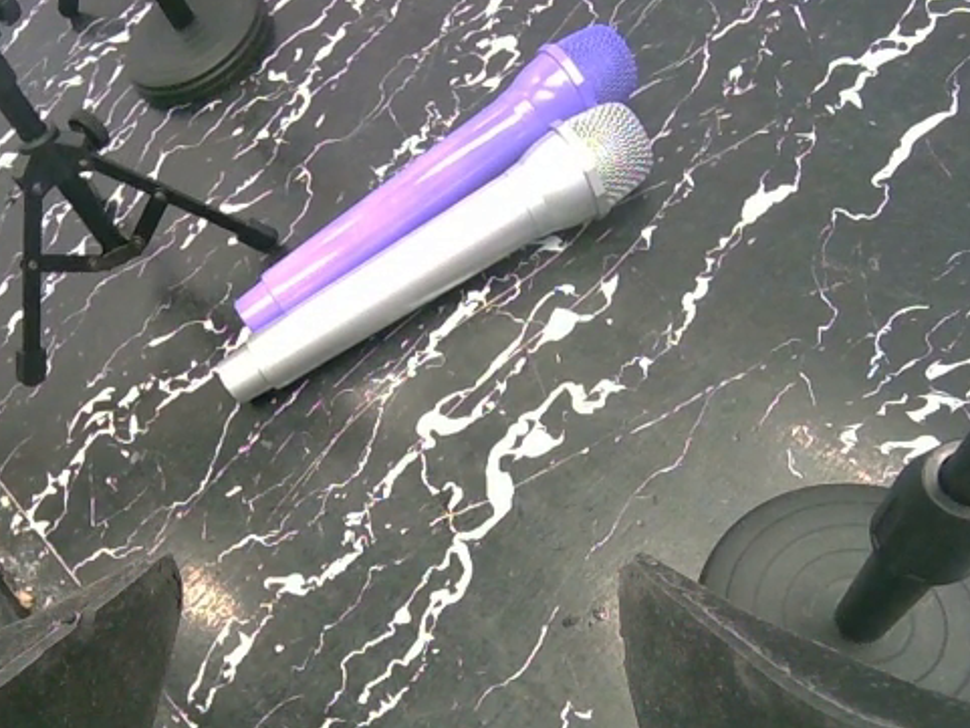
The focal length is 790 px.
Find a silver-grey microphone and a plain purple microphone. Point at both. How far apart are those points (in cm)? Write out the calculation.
Silver-grey microphone: pixel (591, 160), depth ≈ 35.7 cm
Plain purple microphone: pixel (577, 73), depth ≈ 37.8 cm
Difference across the image ≈ 5.0 cm
Depth difference = 37.8 - 35.7 = 2.1 cm
Straight-line distance = √(difference across the image² + depth difference²) = √(5.0² + 2.1²) = 5.4 cm
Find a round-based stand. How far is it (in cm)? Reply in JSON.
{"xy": [968, 644], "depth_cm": 26.2}
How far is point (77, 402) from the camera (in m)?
0.463
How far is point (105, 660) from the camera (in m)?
0.114
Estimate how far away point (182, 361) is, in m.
0.448
